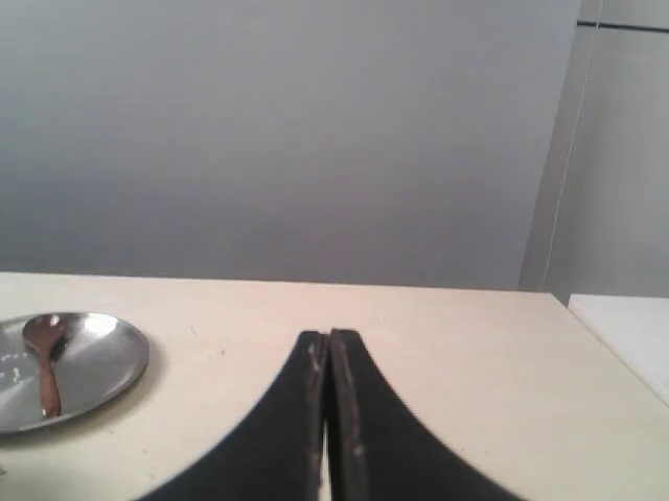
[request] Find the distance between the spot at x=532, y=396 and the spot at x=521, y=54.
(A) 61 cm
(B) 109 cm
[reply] A
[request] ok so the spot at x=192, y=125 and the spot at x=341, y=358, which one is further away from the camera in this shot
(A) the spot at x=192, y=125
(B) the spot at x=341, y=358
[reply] A
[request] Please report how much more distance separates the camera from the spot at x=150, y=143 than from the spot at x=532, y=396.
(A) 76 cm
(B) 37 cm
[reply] B
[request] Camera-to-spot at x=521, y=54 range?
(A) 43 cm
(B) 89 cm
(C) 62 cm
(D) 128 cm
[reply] B
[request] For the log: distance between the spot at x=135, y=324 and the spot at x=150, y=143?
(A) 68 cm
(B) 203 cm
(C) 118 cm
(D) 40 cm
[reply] D
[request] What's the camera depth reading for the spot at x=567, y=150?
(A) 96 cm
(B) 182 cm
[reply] A
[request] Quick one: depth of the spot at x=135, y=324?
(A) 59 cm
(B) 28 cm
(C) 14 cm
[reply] A
